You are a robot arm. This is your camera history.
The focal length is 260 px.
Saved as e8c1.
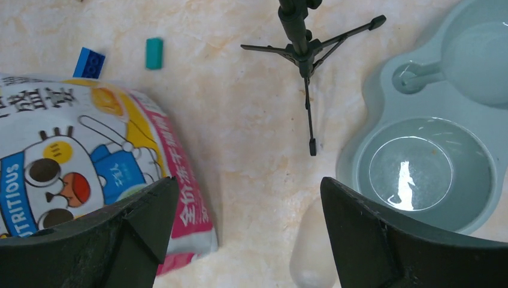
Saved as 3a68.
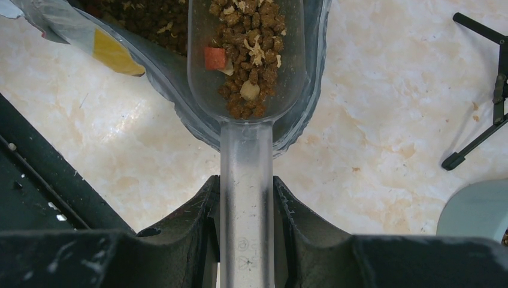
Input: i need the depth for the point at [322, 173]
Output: Roughly 29.2 cm.
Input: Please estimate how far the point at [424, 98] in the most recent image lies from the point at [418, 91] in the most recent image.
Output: Roughly 1.0 cm.
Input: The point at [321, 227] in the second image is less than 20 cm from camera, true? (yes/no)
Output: Yes.
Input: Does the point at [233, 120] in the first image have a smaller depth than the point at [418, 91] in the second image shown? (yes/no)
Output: No.
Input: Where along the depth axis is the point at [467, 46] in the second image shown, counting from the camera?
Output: Roughly 31.5 cm.
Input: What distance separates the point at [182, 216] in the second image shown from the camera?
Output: Roughly 8.8 cm.
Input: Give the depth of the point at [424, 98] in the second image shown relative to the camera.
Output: Roughly 30.6 cm.
